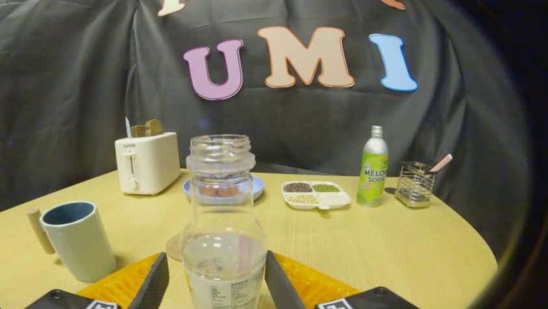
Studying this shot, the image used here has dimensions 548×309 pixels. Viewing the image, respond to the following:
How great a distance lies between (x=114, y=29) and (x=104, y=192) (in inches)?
42.23

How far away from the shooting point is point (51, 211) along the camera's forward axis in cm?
15.5

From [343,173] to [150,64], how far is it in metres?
1.113

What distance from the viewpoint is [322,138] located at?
80.7 cm

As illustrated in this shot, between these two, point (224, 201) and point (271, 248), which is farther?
point (271, 248)

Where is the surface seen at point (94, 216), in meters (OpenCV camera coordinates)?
(-0.209, 0.082, 0.175)

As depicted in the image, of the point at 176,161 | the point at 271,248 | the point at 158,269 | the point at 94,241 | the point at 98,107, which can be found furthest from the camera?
the point at 98,107

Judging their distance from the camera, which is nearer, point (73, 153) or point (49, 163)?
point (49, 163)

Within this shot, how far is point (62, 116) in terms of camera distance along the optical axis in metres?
0.544

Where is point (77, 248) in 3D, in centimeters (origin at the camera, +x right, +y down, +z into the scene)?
(-21.5, 12.0, 13.9)

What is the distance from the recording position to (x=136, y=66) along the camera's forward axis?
3.003 ft

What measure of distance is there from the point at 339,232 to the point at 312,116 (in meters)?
0.559

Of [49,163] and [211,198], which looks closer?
[211,198]

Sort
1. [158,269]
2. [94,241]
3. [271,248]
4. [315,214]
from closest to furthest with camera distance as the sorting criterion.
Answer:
[158,269]
[94,241]
[271,248]
[315,214]

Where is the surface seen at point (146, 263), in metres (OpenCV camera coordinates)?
(-0.077, 0.079, 0.099)

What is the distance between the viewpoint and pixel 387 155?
16.82 inches

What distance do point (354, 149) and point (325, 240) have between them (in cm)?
55.3

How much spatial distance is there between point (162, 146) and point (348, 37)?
844 millimetres

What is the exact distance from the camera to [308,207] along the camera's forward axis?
0.434 metres

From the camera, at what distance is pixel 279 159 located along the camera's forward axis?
857mm

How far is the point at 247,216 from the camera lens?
11.7cm

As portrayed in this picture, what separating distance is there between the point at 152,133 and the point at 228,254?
539 mm

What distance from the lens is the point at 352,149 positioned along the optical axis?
31.10 inches
